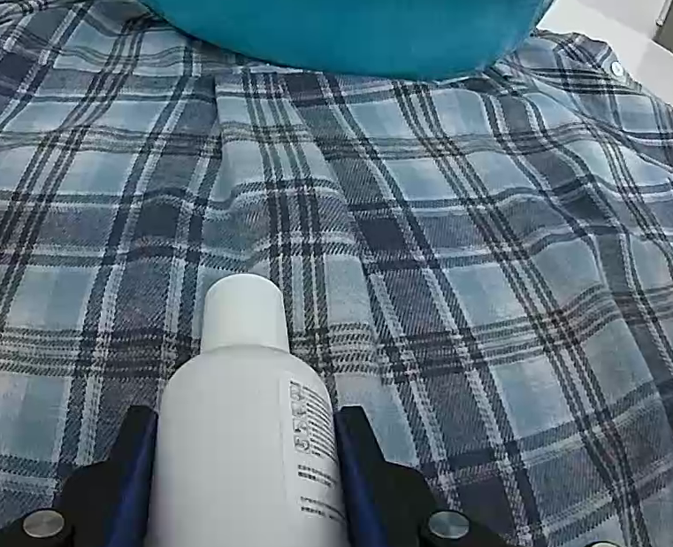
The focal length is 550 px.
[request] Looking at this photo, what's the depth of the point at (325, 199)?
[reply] 7.5 in.
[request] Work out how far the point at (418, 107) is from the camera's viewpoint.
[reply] 10.2 in.
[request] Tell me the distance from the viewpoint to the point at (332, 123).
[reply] 9.6 in.
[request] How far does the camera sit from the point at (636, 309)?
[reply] 7.9 in.
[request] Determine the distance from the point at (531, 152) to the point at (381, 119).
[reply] 3.0 in.
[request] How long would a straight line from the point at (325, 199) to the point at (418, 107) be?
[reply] 3.9 in.
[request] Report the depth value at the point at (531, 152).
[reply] 10.1 in.
